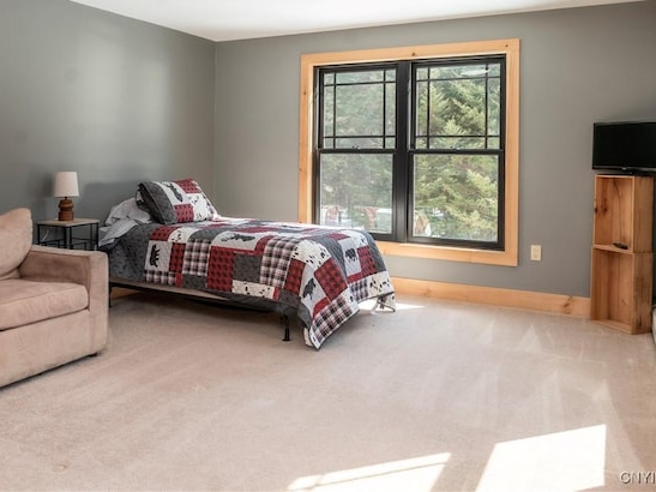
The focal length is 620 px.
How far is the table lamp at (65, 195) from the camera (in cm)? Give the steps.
Endpoints: (66, 171), (66, 221)
Real size ≈ 35.3 cm
Size in the image = 221 - 171 = 50 px
Distance = focal length * real size / size in the image = 620 * 35.3 / 50 = 437.7 cm
